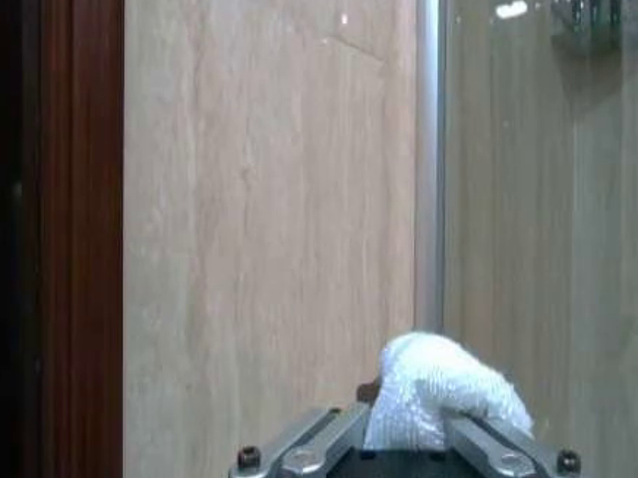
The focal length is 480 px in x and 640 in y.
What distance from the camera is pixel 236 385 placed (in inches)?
22.47

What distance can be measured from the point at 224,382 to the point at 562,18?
605mm

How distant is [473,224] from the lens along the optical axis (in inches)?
30.04

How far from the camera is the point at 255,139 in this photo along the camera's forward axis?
0.587 m

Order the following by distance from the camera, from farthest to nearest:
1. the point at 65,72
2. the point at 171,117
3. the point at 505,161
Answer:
1. the point at 505,161
2. the point at 171,117
3. the point at 65,72

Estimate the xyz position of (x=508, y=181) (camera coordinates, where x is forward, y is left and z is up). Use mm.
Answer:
(722, -299, 68)

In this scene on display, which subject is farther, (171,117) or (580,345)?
(580,345)

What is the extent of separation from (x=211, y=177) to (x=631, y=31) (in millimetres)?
569

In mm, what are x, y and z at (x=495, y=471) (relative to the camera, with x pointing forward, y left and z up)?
(116, -45, -44)

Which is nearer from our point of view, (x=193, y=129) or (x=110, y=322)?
(x=110, y=322)

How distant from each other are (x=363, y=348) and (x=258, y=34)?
0.368 meters

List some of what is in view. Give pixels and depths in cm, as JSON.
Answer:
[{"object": "towel", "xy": [442, 392], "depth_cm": 14.6}]

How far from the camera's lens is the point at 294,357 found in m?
0.631

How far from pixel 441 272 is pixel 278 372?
326 millimetres

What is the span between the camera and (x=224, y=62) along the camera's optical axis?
0.558 m

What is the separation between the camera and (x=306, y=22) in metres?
0.642

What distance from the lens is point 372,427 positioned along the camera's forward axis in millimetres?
147

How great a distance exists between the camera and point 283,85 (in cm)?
61.5
